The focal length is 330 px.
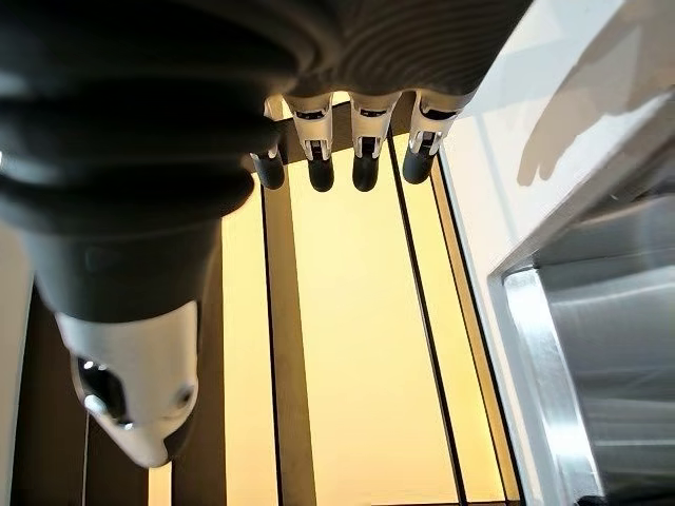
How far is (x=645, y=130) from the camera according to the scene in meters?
0.112

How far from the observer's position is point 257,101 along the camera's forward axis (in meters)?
0.060

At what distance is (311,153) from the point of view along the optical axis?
166 mm

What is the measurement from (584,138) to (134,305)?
18.4cm

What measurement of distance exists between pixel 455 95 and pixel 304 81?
1.70 inches

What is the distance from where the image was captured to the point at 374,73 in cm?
8.1

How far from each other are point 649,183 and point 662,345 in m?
0.215

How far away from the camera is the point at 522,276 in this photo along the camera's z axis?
31.5 centimetres

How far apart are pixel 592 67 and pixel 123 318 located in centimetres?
18.5

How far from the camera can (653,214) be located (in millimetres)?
190

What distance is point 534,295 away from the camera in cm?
30.7

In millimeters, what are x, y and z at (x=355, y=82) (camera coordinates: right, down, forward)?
(9, -48, 85)

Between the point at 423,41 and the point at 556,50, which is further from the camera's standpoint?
the point at 556,50

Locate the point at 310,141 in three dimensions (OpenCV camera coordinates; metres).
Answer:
(-0.005, -0.060, 0.157)

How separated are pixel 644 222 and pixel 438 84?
20.5 centimetres

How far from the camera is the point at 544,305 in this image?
0.977ft

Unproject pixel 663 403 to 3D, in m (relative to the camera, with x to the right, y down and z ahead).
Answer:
(0.282, 0.111, 0.270)

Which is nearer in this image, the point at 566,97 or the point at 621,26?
the point at 621,26

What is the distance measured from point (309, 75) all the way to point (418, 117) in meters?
0.068

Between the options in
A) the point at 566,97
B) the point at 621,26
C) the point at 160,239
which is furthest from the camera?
the point at 566,97

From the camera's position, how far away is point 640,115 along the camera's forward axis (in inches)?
4.37

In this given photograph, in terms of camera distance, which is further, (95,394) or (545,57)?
(545,57)

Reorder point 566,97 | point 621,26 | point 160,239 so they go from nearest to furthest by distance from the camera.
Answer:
point 160,239 → point 621,26 → point 566,97
